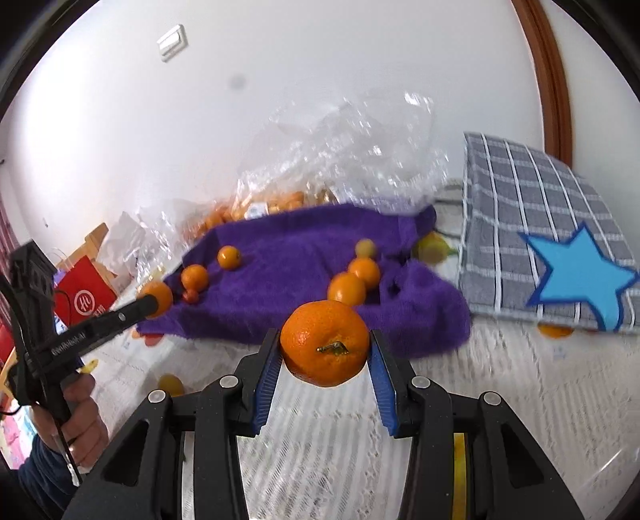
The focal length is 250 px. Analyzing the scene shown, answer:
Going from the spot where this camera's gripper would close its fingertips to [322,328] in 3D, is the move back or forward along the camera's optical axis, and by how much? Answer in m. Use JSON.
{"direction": "back", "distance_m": 0.025}

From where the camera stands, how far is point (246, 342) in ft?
0.73

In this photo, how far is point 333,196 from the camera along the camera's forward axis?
38.0 cm

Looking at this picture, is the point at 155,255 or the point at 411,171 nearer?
the point at 411,171

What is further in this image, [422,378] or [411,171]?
[411,171]

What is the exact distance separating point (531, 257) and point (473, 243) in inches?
2.61

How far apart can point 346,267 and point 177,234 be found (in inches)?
14.68

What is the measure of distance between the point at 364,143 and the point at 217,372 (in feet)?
1.17

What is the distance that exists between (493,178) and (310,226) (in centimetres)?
27.2

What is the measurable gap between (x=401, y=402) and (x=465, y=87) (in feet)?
1.77

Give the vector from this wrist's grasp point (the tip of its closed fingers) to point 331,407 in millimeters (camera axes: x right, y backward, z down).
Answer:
(4, -26, 58)

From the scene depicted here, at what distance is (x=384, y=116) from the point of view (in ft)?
0.88

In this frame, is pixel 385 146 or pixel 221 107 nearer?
pixel 385 146

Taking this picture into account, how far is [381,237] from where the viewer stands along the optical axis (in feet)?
0.97

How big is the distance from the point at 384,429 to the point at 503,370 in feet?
0.31

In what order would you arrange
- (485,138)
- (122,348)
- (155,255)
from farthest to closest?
(155,255) → (485,138) → (122,348)

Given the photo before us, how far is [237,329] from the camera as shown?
0.22 m

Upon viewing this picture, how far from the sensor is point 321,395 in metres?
0.17

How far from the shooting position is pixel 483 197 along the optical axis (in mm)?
236

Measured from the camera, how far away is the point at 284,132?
391 millimetres

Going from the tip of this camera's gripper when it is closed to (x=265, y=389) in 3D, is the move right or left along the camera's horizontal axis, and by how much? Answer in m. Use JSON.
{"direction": "left", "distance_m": 0.023}

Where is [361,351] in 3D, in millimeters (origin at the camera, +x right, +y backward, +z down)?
(16, -105, 35)

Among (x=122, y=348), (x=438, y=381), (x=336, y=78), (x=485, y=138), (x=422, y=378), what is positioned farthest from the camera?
(x=336, y=78)

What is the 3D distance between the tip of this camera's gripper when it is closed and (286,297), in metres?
0.14

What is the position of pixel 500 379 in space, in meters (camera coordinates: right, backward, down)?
(0.123, -0.128, 0.074)

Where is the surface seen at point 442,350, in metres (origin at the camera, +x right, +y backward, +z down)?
(0.088, -0.163, 0.058)

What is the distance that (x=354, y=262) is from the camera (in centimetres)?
23.2
